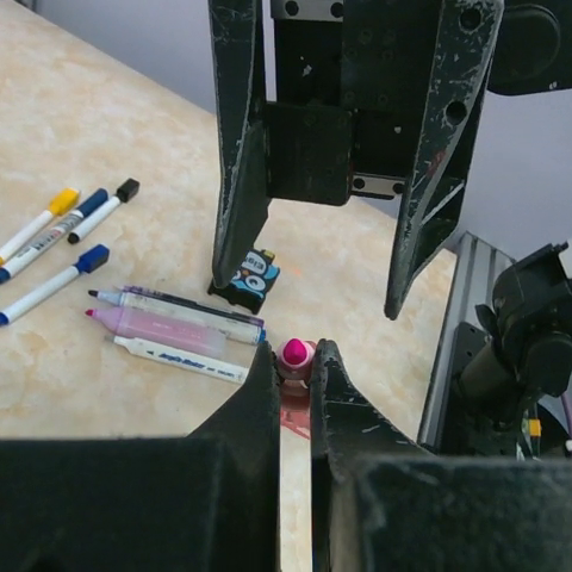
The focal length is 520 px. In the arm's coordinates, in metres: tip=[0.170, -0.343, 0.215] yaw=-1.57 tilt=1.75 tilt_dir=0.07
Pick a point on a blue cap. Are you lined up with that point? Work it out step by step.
Blue cap: at (91, 261)
Spot straight below the gripper: below the picture
Offset right in the picture ≈ -0.109 m
Offset up in the picture ≈ 0.220 m
Picture right, in the arm's axes = (cos(yaw), sin(yaw)) = (cos(-1.57), sin(-1.57)) = (0.001, -1.000)
Picture up, in the arm's axes = (-sin(yaw), cos(yaw)) = (1.000, 0.001)
Move = offset right × picture right + offset up × picture up = -0.109 × (0.001, -1.000) + 0.220 × (1.000, 0.001) = (0.220, 0.109) m
Target = tip + move = (0.170, -0.343) + (0.220, 0.109) = (0.390, -0.234) m
Distance to move = √(0.220² + 0.109²) = 0.246 m
Lined up (within 0.02 m)? 0.246 ≥ 0.02, so no
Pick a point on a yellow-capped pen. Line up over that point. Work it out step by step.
Yellow-capped pen: at (67, 199)
Spot straight below the gripper: below the picture
Offset right in the picture ≈ -0.150 m
Offset up in the picture ≈ 0.286 m
Picture right, in the arm's axes = (cos(yaw), sin(yaw)) = (cos(-1.57), sin(-1.57)) = (0.001, -1.000)
Picture up, in the arm's axes = (-sin(yaw), cos(yaw)) = (1.000, 0.001)
Move = offset right × picture right + offset up × picture up = -0.150 × (0.001, -1.000) + 0.286 × (1.000, 0.001) = (0.286, 0.150) m
Target = tip + move = (0.170, -0.343) + (0.286, 0.150) = (0.456, -0.193) m
Distance to move = √(0.286² + 0.150²) = 0.323 m
Lined up already (within 0.02 m)? 0.323 ≥ 0.02, so no
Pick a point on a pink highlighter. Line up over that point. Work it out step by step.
Pink highlighter: at (130, 322)
Spot straight below the gripper: below the picture
Offset right in the picture ≈ -0.065 m
Offset up in the picture ≈ 0.169 m
Picture right, in the arm's axes = (cos(yaw), sin(yaw)) = (cos(-1.57), sin(-1.57)) = (0.001, -1.000)
Picture up, in the arm's axes = (-sin(yaw), cos(yaw)) = (1.000, 0.001)
Move = offset right × picture right + offset up × picture up = -0.065 × (0.001, -1.000) + 0.169 × (1.000, 0.001) = (0.169, 0.065) m
Target = tip + move = (0.170, -0.343) + (0.169, 0.065) = (0.339, -0.278) m
Distance to move = √(0.169² + 0.065²) = 0.181 m
Lined up already (within 0.02 m)? 0.181 ≥ 0.02, so no
